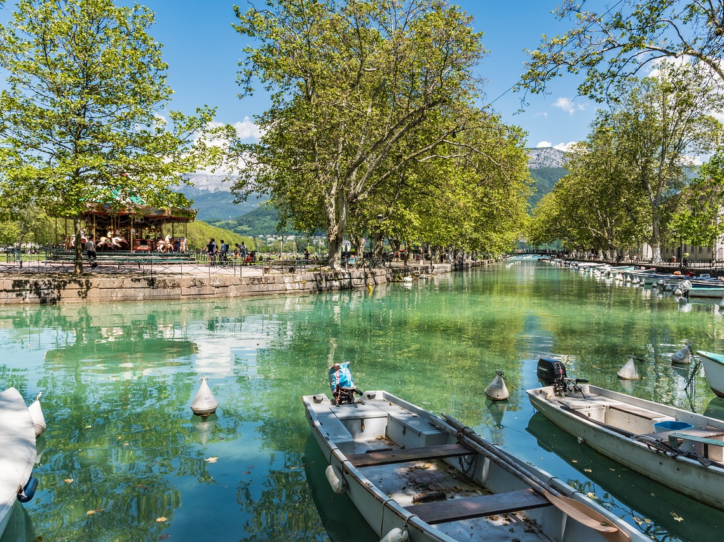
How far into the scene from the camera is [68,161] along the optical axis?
21072mm

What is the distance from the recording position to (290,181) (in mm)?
32800

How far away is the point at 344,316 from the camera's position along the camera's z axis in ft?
67.7

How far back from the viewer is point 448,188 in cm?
3478

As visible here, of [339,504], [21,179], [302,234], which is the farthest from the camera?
[302,234]

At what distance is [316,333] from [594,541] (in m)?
13.0

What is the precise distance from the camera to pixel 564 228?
259 ft

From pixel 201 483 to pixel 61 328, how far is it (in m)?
13.7

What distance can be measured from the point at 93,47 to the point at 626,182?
172ft

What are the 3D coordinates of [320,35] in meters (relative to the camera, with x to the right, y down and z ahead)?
(-2.43, -13.80, 28.34)

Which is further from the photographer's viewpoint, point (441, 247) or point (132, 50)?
point (441, 247)

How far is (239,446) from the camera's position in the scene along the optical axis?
23.5 ft

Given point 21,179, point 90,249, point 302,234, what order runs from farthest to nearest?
point 302,234, point 90,249, point 21,179

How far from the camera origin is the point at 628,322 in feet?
63.1

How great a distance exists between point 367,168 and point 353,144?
12.4 ft

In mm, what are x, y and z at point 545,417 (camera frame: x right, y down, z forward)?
(3169, 2534, 8283)

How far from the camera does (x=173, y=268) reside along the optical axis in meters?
31.1

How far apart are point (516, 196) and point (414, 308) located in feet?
128

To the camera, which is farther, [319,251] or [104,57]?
[319,251]

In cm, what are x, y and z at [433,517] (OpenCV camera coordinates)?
(62, 214, 417)

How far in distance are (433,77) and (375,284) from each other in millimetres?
15692

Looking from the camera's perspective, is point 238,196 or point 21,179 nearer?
point 21,179

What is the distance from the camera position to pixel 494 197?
42.5 metres
